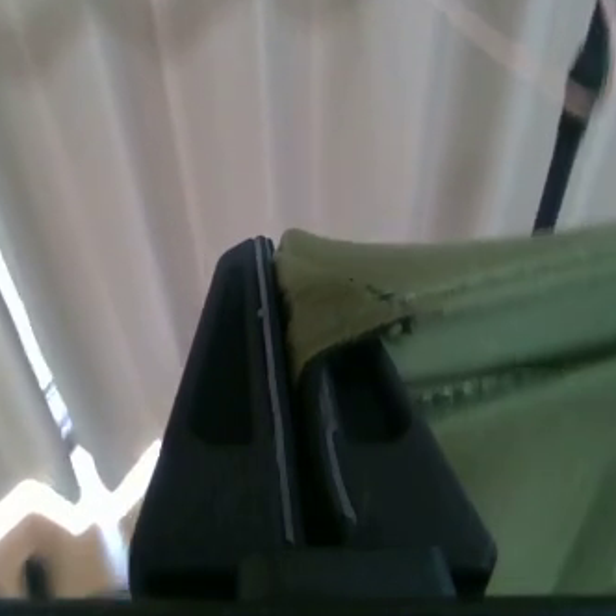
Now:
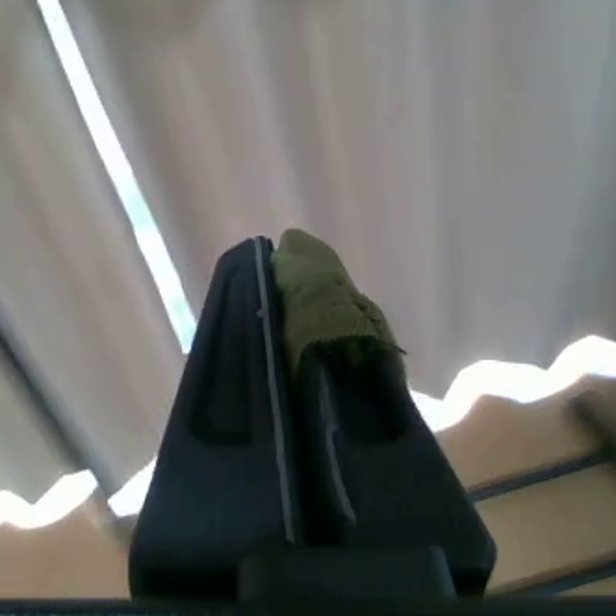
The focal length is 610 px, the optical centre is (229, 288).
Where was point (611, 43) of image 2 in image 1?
[430, 110]
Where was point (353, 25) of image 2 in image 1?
[209, 75]
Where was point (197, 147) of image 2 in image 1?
[56, 181]
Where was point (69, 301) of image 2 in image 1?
out of view
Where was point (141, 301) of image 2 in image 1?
out of view
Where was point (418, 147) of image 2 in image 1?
[268, 191]
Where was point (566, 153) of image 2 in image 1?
[396, 201]
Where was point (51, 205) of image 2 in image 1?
out of view
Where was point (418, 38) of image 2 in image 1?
[268, 92]
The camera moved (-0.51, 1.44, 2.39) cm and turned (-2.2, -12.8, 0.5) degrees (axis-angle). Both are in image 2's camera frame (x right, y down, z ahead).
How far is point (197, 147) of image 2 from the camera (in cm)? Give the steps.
Match in image 1: (56, 181)
Lens distortion: small
Without the rotation = (56, 181) rotated by (2.2, 12.8, -0.5) degrees = (195, 162)
Parallax in y = 162 − 147 = 15 px
Pixels from centre = 162 − 288 = -126 px
Depth = (focal length × move down − pixels from centre × move ahead) / parallax = (610 × 1.44 − (-126) × 2.39) / 15 = (878.4 − (-301.14)) / 15 = 1179.54 / 15 = 78.6 cm
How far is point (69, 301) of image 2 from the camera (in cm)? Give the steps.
Match in image 1: out of view, so can't triangulate
Depth by eye ≈ 93.3 cm
